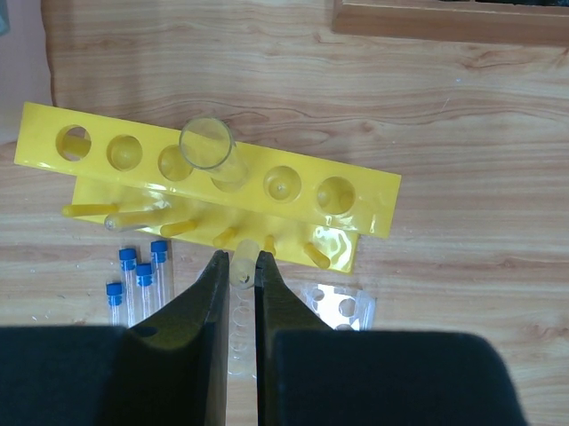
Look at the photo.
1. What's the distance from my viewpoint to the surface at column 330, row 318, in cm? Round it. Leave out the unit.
31
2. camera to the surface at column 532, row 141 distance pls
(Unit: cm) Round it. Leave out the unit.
32
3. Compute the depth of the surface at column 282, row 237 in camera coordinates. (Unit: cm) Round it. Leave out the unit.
30
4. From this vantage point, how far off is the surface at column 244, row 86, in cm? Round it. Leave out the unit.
31
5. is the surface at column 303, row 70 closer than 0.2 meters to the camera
no
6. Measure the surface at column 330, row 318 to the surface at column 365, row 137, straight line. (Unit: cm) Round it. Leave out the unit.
15
